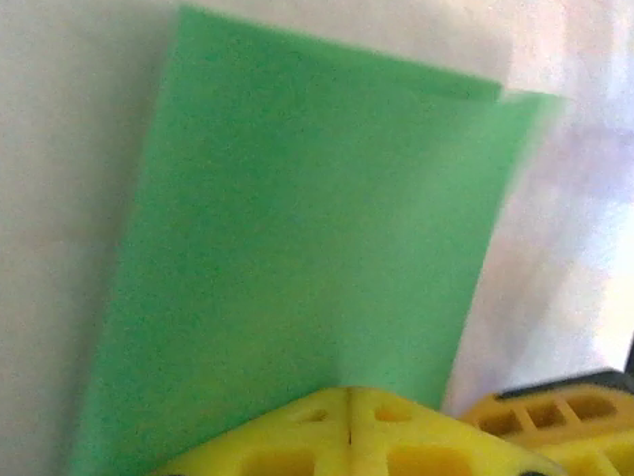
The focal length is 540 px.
**Is it pixel 452,377 or pixel 143,374 that's closer to the camera?**
pixel 143,374

**quick q: pixel 328,446 farther from cam than pixel 542,199? Return a boolean.**
false

**What's the camera depth reading for pixel 0,320?**
5.2 centimetres

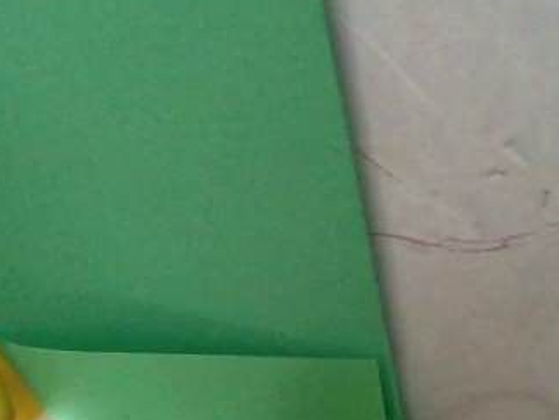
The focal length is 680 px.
**Is it pixel 443,146 or pixel 7,270 that's closer to the camera?**
pixel 443,146

**quick q: pixel 490,68 farther from cam than pixel 68,251? Return a boolean.**
false

**What's the camera depth reading for pixel 167,196?**
11.0 centimetres

